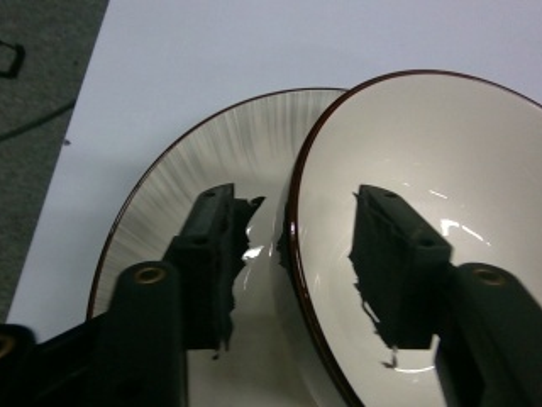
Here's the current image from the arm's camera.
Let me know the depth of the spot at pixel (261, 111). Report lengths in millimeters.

145

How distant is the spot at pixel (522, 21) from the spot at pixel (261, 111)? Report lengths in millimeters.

248

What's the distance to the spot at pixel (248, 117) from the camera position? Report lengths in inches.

6

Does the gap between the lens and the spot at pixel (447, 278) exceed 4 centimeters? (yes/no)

Yes

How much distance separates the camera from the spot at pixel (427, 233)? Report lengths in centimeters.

8

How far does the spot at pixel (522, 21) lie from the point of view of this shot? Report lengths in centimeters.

27

